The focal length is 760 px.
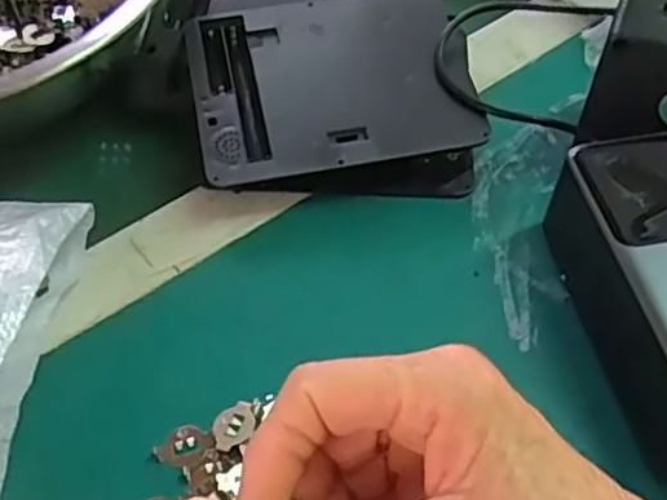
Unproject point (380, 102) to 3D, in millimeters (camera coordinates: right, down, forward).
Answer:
(23, -71, 371)

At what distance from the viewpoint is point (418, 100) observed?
0.370m

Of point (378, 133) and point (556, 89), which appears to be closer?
point (378, 133)

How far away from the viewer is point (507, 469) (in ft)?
0.620

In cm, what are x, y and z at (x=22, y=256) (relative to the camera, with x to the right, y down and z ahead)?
(-11.7, 0.3, 28.8)

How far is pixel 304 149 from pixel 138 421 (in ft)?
0.466

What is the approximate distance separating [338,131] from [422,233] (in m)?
0.062

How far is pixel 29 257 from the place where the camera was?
0.289 m

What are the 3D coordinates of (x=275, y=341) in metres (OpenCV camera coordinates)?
(-0.025, 0.039, 0.324)

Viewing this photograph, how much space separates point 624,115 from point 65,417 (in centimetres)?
27.3

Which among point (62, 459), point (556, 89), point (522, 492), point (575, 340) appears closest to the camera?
point (522, 492)

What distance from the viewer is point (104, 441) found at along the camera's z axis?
293 millimetres

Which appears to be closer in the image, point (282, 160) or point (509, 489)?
point (509, 489)

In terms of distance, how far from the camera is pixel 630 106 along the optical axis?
0.347 m

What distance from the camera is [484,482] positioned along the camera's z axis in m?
0.189

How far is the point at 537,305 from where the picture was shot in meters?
0.329

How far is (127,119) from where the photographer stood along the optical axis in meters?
0.401

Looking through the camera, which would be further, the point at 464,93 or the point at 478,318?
the point at 464,93

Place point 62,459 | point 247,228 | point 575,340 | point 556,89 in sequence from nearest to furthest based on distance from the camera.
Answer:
point 62,459 → point 575,340 → point 247,228 → point 556,89

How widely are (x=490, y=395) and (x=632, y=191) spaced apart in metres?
0.145

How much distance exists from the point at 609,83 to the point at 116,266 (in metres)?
0.234

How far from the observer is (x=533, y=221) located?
356mm

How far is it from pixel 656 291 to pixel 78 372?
22.3cm
